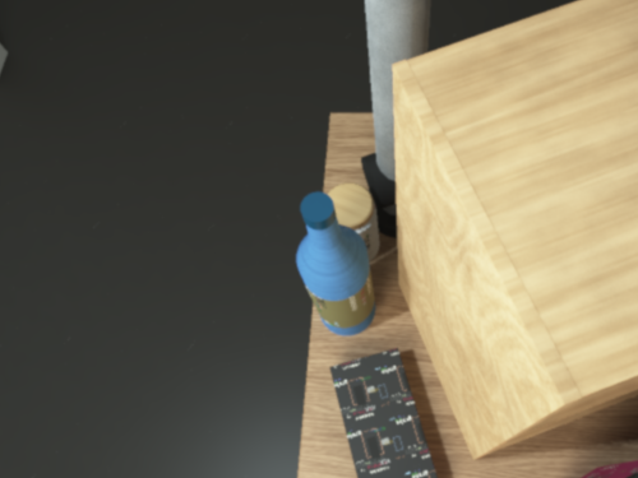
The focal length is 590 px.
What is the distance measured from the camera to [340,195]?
719 mm

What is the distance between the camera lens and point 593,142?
14.01 inches

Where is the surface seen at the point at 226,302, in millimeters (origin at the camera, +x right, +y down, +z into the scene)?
(-248, 171, 1593)

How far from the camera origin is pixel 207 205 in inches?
67.89

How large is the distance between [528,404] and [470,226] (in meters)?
0.12

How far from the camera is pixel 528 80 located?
380 millimetres

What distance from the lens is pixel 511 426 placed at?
435 millimetres

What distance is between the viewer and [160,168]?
70.83 inches

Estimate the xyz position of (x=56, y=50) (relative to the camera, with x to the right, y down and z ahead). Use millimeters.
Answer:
(-892, -644, 2055)

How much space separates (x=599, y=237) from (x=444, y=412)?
0.45 m

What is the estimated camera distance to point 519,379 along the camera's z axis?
36.4cm

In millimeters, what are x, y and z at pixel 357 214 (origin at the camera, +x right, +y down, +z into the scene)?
(47, -29, 705)

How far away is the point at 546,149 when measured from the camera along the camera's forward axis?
35.8cm

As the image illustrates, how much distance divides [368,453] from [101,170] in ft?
4.68

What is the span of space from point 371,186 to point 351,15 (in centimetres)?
137.6

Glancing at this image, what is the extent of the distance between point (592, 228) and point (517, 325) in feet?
0.23

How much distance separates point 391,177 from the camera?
0.71 metres
